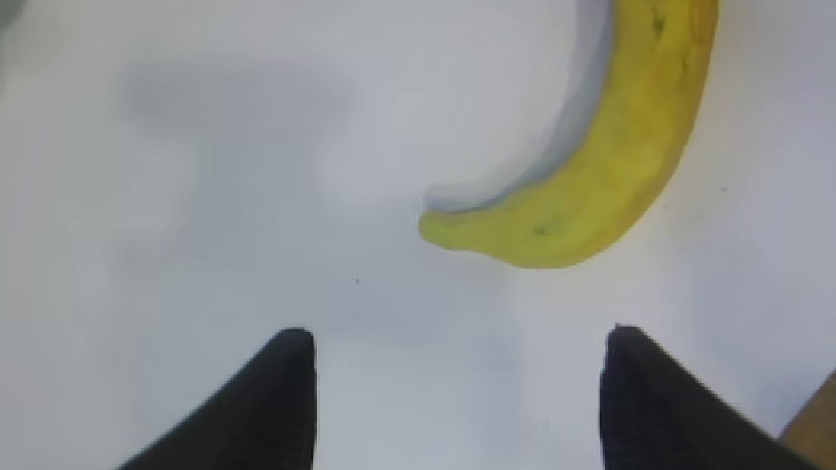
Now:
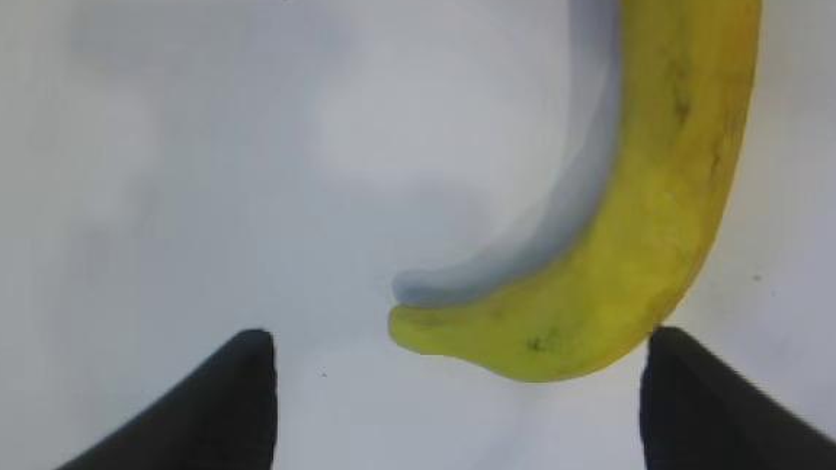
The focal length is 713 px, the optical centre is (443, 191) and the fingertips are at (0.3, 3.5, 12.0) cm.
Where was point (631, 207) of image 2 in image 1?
[619, 111]
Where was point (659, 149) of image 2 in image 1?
[640, 58]
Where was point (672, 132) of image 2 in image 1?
[651, 43]
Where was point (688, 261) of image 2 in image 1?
[663, 150]
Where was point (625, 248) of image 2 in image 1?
[614, 145]
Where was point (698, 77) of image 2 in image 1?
out of view
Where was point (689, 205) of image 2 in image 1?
[664, 107]
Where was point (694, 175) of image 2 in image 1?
[667, 81]
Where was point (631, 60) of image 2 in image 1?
out of view
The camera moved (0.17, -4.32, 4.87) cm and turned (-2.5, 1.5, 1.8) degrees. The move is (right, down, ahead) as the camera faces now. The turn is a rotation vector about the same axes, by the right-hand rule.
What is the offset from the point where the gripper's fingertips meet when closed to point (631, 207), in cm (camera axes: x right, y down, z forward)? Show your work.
Match in image 1: (619, 111)
Lens distortion: small
Corrected for the turn = (619, 111) rotated by (2.5, -1.5, -1.8) degrees = (597, 75)
Disparity in y = 75 − 207 = -132 px
Pixels from centre = 75 − 191 = -116 px
Depth = (focal length × move down − pixels from centre × move ahead) ÷ disparity = (713 × (-4.32) − (-116) × 4.87) ÷ (-132) = (-3080.16 − (-564.92)) ÷ (-132) = -2515.24 ÷ (-132) = 19.1 cm
Right of the camera = (x − centre x) × depth ÷ focal length = (631 − 443) × 19.1 ÷ 713 = 5.0 cm
Down from the camera = (y − centre y) × depth ÷ focal length = (207 − 191) × 19.1 ÷ 713 = 0.4 cm
From the fingertips = (right, down, depth) − fingertips = (5.0, 0.4, 19.1) − (0.3, 3.5, 12.0) = (4.7, -3.1, 7.1) cm
Between the fingers? no
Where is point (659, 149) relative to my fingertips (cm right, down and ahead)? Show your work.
Match in image 1: (640, 58)
Lens distortion: small
Corrected for the turn = (640, 58) rotated by (2.5, -1.5, -1.8) degrees = (617, 21)
Disparity in y = 21 − 149 = -128 px
Pixels from centre = 21 − 191 = -170 px
Depth = (focal length × move down − pixels from centre × move ahead) ÷ disparity = (713 × (-4.32) − (-170) × 4.87) ÷ (-128) = (-3080.16 − (-827.9)) ÷ (-128) = -2252.26 ÷ (-128) = 17.6 cm
Right of the camera = (x − centre x) × depth ÷ focal length = (659 − 443) × 17.6 ÷ 713 = 5.3 cm
Down from the camera = (y − centre y) × depth ÷ focal length = (149 − 191) × 17.6 ÷ 713 = -1.0 cm
From the fingertips = (right, down, depth) − fingertips = (5.3, -1.0, 17.6) − (0.3, 3.5, 12.0) = (5.0, -4.5, 5.6) cm
Between the fingers? no
